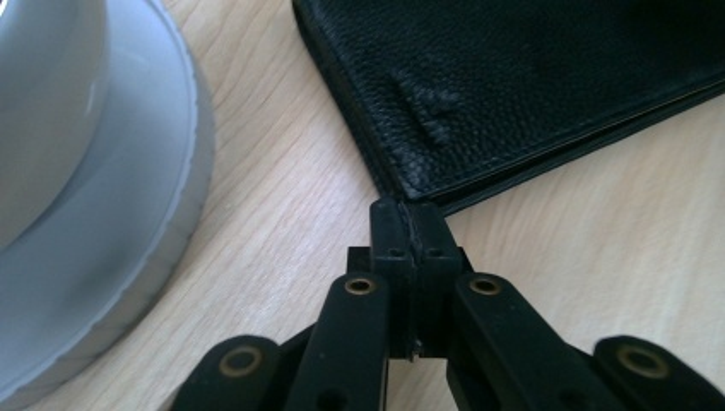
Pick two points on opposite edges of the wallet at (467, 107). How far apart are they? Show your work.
Real size ≈ 13.2 cm
Edge pixels: (339, 107), (689, 107)
Size in pixels = 689 − 339 = 350 px
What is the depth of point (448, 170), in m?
0.097
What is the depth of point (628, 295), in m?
0.120
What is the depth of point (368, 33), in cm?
10.8
